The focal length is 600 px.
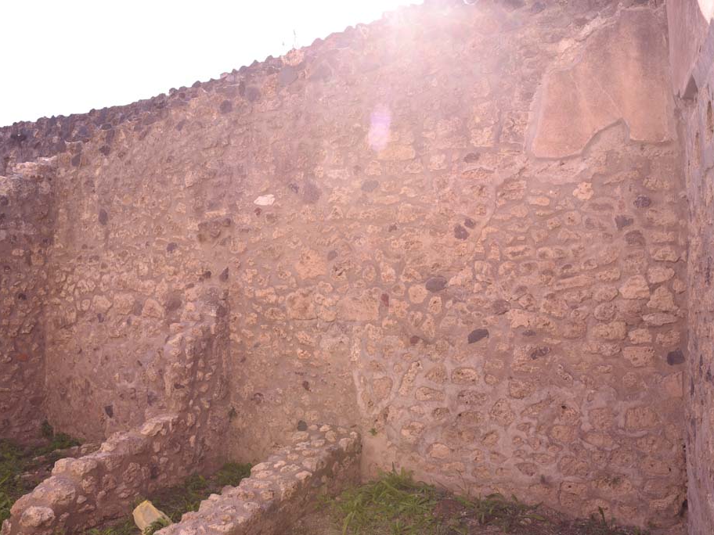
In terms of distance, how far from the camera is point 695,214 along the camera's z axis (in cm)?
303

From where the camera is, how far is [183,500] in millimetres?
4199

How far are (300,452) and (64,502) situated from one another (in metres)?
1.47

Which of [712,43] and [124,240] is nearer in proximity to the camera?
[712,43]

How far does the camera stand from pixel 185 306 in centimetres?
491

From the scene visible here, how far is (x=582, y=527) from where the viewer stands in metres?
3.37

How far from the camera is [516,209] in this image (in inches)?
143

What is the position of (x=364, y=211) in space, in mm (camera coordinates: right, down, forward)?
(52, -394, 4199)

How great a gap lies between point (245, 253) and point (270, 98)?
1246 millimetres

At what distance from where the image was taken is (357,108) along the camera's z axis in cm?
429

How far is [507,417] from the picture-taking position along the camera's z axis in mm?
3627

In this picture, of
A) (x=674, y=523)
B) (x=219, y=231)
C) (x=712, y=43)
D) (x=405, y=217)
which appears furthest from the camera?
(x=219, y=231)

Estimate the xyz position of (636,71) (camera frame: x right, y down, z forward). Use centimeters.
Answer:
(157, -110, 335)

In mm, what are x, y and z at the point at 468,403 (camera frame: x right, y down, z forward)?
(699, 856, 3740)

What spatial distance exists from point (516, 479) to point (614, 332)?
1.07 m

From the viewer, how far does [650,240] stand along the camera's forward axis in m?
3.34

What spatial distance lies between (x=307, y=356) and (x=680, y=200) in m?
2.65

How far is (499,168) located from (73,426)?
4737 mm

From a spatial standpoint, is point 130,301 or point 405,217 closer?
point 405,217

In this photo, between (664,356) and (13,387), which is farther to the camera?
(13,387)

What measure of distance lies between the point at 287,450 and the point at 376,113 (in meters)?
2.39

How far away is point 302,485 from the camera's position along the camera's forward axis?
3606mm

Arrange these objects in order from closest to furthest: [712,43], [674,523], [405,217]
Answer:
[712,43], [674,523], [405,217]
